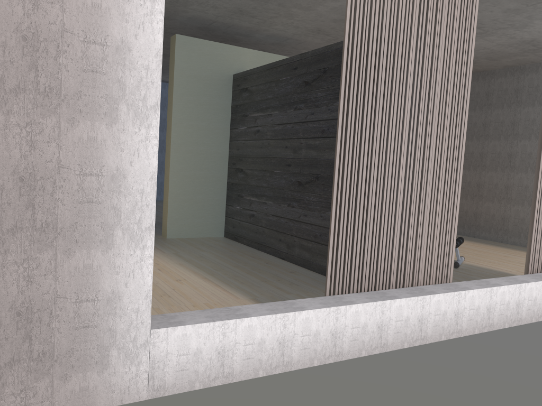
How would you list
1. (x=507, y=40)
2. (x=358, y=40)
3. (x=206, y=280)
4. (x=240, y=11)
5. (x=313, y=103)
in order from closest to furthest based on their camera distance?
1. (x=358, y=40)
2. (x=206, y=280)
3. (x=313, y=103)
4. (x=240, y=11)
5. (x=507, y=40)

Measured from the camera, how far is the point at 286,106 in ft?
16.4

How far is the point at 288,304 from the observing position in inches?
98.5

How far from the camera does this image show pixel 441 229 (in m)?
3.20

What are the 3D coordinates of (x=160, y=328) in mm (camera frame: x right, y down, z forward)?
(-482, 544, 2038)

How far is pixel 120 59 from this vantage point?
1830 millimetres

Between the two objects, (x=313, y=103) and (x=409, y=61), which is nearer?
(x=409, y=61)

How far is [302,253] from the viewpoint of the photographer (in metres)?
4.69

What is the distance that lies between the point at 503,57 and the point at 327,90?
12.7 feet

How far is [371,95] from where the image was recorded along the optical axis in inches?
109

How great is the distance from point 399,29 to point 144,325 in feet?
7.21

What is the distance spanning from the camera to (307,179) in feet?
15.2

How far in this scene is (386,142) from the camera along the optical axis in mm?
2892

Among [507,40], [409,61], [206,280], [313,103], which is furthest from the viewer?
[507,40]

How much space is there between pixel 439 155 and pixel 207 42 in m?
3.80

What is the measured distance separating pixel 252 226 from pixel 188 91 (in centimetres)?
187

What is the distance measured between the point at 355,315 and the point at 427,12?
6.29 ft

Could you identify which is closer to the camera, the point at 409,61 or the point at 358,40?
the point at 358,40

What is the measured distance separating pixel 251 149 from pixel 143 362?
390 centimetres

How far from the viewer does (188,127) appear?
5895 mm

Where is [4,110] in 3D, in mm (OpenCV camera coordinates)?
(-938, -327, 1651)

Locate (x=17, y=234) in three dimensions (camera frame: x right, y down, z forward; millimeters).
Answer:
(-925, 117, 1710)

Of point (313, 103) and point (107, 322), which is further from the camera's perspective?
point (313, 103)
